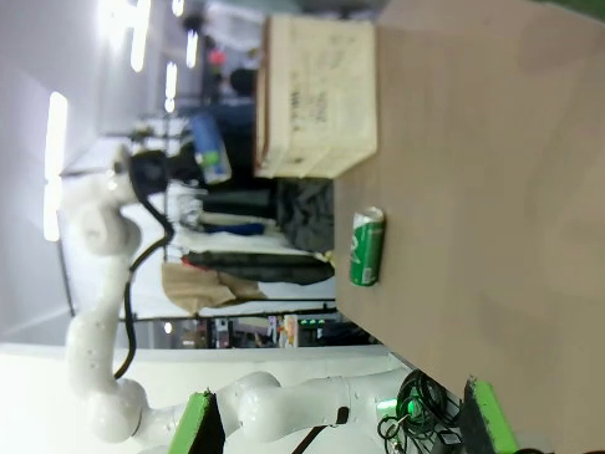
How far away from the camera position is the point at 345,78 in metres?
0.798

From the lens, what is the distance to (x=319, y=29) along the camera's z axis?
777 mm

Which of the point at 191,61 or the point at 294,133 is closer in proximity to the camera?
the point at 294,133

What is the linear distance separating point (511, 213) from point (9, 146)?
2587 millimetres

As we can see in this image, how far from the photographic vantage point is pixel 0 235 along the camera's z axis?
202.3 centimetres

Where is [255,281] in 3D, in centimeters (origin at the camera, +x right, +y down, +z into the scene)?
(-21.7, 25.2, 206.7)

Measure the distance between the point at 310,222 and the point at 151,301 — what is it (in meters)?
1.094

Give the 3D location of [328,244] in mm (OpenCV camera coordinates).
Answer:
(114, 78, 2019)

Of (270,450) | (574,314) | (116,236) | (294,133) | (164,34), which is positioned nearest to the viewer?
(574,314)

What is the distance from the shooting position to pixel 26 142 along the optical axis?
2.306m

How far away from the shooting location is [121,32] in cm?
322.8

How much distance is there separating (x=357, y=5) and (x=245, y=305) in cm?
155.8

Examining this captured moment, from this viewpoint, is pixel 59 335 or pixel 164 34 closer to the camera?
pixel 59 335

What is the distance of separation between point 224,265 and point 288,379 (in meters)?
0.609

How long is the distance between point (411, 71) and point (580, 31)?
1.221 ft

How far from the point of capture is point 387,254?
2.493 ft

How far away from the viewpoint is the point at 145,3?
3.315 metres

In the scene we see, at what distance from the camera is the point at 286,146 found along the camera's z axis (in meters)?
0.790

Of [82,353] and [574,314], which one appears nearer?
[574,314]

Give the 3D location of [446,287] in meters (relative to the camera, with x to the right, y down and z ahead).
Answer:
(0.176, 0.074, 0.531)

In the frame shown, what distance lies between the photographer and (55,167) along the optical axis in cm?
251.3

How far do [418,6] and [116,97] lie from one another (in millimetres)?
3154

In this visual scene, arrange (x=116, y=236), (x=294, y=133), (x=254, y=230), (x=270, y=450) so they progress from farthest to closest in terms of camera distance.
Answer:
(x=254, y=230) → (x=270, y=450) → (x=116, y=236) → (x=294, y=133)
